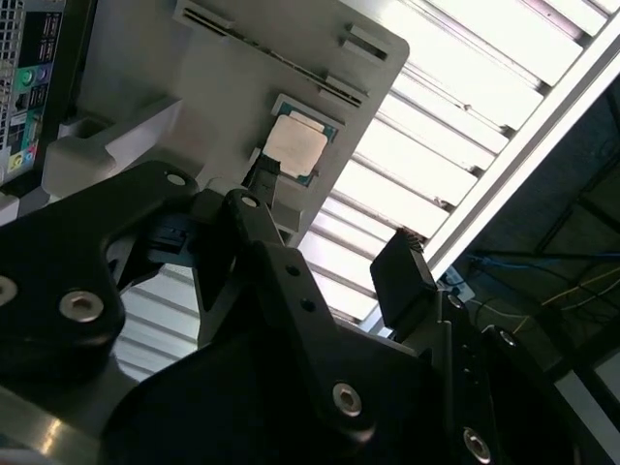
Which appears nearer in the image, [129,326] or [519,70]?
[519,70]

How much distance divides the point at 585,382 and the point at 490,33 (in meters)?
1.246

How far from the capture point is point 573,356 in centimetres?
121.1

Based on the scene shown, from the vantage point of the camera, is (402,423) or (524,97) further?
(524,97)

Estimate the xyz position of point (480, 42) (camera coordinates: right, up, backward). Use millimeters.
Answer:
(129, 140, -284)

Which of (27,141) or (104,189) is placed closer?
(104,189)

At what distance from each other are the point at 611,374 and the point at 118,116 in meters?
1.404

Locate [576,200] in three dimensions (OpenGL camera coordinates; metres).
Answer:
(0.832, 0.092, -1.177)

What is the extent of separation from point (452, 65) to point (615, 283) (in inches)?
56.65

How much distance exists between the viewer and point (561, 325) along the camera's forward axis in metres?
1.425

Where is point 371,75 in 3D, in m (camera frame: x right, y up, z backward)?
(0.048, 0.117, -0.289)

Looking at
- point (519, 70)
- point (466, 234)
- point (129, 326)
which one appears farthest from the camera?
point (129, 326)

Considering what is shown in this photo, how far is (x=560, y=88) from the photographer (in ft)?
0.969

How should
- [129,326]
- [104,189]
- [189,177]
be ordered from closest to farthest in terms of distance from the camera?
[104,189], [189,177], [129,326]

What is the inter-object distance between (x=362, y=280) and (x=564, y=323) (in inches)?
55.08

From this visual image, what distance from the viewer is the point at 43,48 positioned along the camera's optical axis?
10.31 inches

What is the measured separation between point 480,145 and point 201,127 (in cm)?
23.3

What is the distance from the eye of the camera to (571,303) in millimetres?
1369

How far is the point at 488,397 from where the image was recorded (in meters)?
0.082

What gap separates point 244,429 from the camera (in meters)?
0.061

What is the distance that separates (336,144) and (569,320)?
1.505 m

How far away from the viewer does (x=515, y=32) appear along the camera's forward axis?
27.9cm

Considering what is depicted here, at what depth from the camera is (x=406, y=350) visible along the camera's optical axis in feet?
0.313
